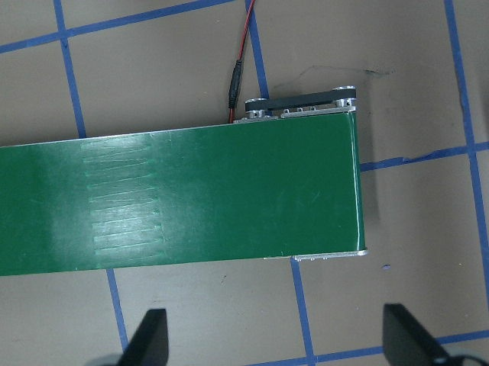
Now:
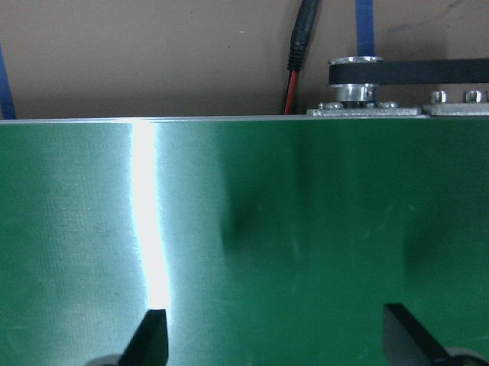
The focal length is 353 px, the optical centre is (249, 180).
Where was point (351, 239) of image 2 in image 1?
[258, 174]
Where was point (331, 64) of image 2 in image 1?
[245, 102]
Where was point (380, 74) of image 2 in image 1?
[267, 105]
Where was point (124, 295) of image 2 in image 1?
[157, 216]
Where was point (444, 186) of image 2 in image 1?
[292, 147]
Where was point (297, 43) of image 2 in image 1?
[231, 95]
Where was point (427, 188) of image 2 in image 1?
[286, 148]
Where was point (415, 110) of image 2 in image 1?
[276, 117]
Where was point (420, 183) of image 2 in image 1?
[283, 146]
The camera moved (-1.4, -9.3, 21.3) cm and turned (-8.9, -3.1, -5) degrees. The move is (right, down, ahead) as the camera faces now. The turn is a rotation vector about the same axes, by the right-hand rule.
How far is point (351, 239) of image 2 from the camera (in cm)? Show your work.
Same point in image 1: (258, 174)
Lens distortion: small
Corrected for the turn = (258, 174) rotated by (8.9, 3.1, 5) degrees = (280, 120)
Shift in y = 120 - 239 = -119 px
Pixels from centre = 120 - 180 = -60 px
Depth = (focal length * move down - pixels from centre * move ahead) / shift = (353 * (-9.3) - (-60) * 21.3) / (-119) = (-3282.9 - (-1278)) / (-119) = -2004.9 / (-119) = 16.8 cm
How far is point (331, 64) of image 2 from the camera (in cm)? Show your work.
Same point in image 1: (245, 102)
Lens distortion: small
Corrected for the turn = (245, 102) rotated by (8.9, 3.1, 5) degrees = (274, 43)
Shift in x = 274 - 331 = -57 px
Pixels from centre = 274 - 249 = 25 px
Depth = (focal length * move right - pixels from centre * move ahead) / shift = (353 * (-1.4) - 25 * 21.3) / (-57) = (-494.2 - 532.5) / (-57) = -1026.7 / (-57) = 18.0 cm
